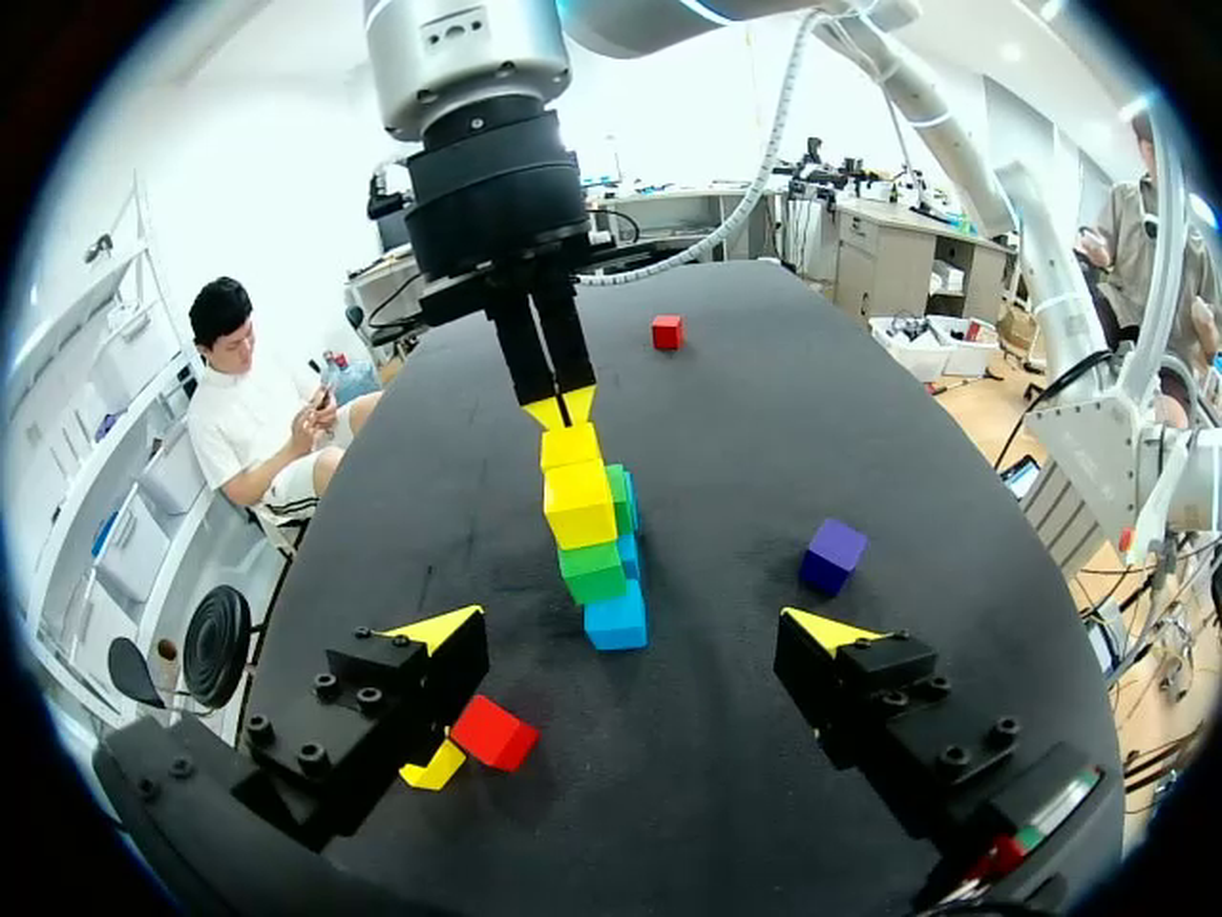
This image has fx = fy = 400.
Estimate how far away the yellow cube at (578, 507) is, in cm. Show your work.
True size: about 4.2 cm
Endpoints: (571, 464), (586, 547)
Apparent size = sqrt((586 - 571)^2 + (547 - 464)^2) = 84 px
Depth = focal length * true size / apparent size = 400 * 4.2 / 84 = 20.0 cm
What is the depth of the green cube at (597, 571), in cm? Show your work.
True size: about 2.9 cm
Endpoints: (566, 578), (622, 567)
Apparent size = sqrt((622 - 566)^2 + (578 - 567)^2) = 57 px
Depth = focal length * true size / apparent size = 400 * 2.9 / 57 = 20.4 cm
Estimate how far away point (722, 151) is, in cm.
216.3
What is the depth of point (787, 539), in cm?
25.8
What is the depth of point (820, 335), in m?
0.458
